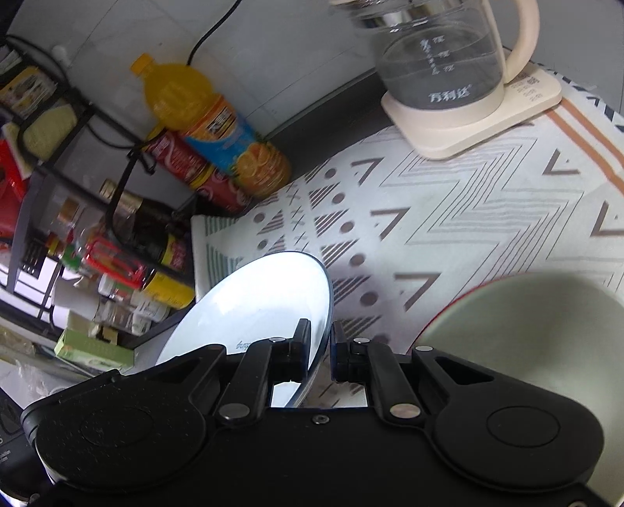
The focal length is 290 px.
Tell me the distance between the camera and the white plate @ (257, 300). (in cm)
approx. 19.8cm
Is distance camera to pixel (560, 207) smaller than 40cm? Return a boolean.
true
